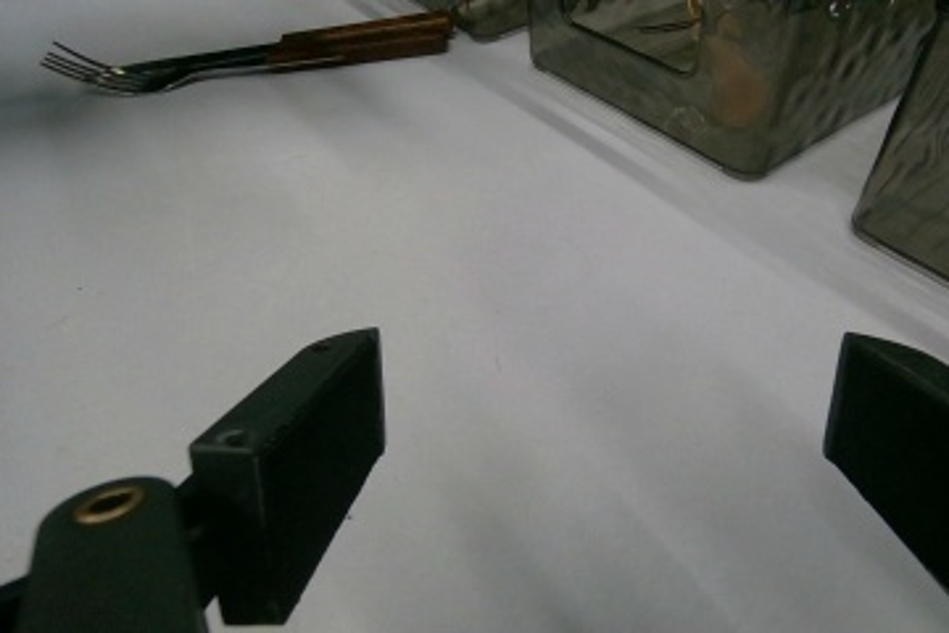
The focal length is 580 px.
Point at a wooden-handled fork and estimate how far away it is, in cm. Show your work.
Pixel: (238, 54)
Edges: (57, 72), (448, 39)
Size in pixels = sqrt((448 - 57)^2 + (72 - 39)^2) = 392 px
True size: about 22.5 cm
Depth = focal length * true size / size in pixels = 580 * 22.5 / 392 = 33.3 cm
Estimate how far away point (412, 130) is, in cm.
26.8
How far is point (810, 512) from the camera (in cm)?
13.9
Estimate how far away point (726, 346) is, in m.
0.175
